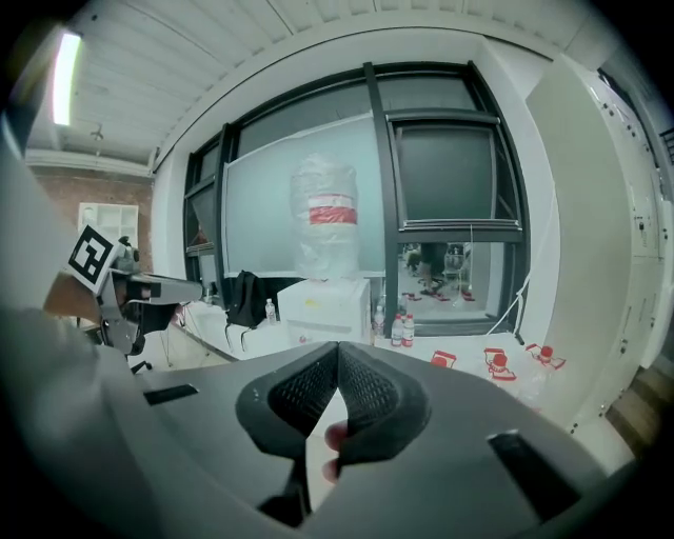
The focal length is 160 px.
Prompt: depth from camera for the spot at (200, 343)
[inches] Digits only.
Response: 54.0

Prompt: Is the spot at (315, 197) nearer than 10 in to the camera or not? Yes or no?
Response: no

Prompt: Please determine whether the spot at (368, 293) is closer to the camera than the spot at (368, 254). Yes or no?
Response: yes

Prompt: When you look at this photo, can you tell me which of the two, the spot at (333, 352) or the spot at (382, 283), is positioned farther away from the camera that took it?
Response: spot at (382, 283)

Prompt: What is the depth value of the spot at (464, 188)? [inches] Digits only.
Response: 33.2

Prompt: Give the 3D distance separating the spot at (464, 188) and the spot at (368, 293). [inches] Digits only.
Response: 38.8

